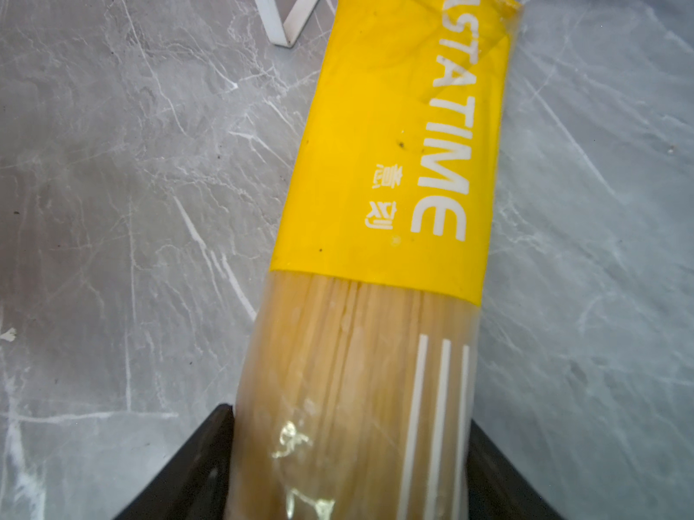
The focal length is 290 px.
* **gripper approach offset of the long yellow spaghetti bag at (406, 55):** 7.8 cm.
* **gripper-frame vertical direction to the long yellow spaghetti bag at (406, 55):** Up.
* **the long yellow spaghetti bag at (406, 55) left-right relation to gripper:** Right.
